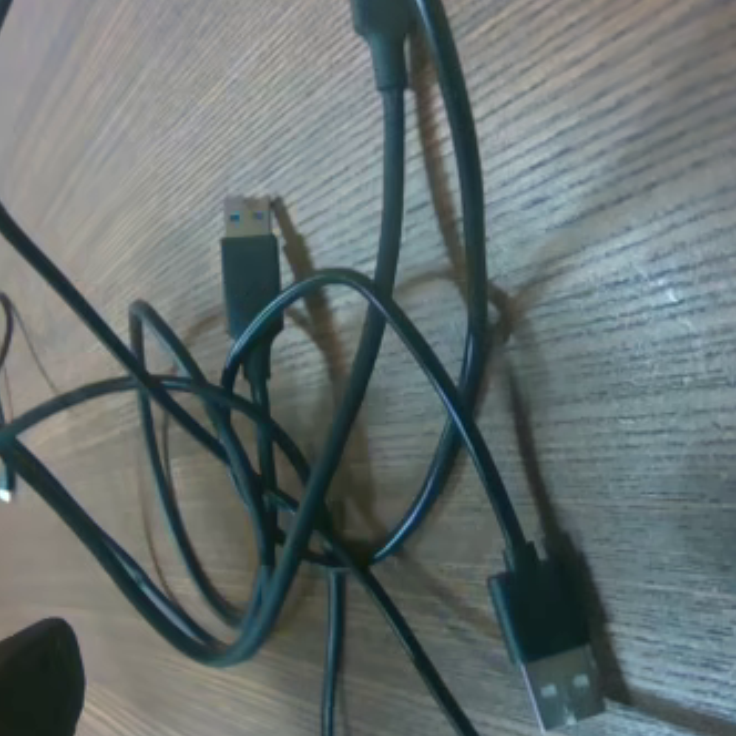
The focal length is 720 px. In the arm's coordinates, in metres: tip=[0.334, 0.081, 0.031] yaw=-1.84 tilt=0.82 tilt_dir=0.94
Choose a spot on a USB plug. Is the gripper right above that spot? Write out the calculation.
USB plug: pixel (535, 588)
Where the gripper would land: (611, 566)
Gap right in the picture ≈ -0.013 m
Gap up in the picture ≈ -0.007 m
Picture right, in the arm's axes = (cos(yaw), sin(yaw)) = (cos(-1.84), sin(-1.84)) = (-0.266, -0.964)
Picture up, in the arm's axes = (-sin(yaw), cos(yaw)) = (0.964, -0.266)
Move = gap right × picture right + gap up × picture up = -0.013 × (-0.266, -0.964) + (-0.007) × (0.964, -0.266) = (-0.003, 0.014) m
New position = tip + move = (0.334, 0.081) + (-0.003, 0.014) = (0.331, 0.095) m
Distance to move = √((-0.003)² + 0.014²) = 0.014 m
Lined up (within 0.02 m)? 0.014 < 0.02, so yes
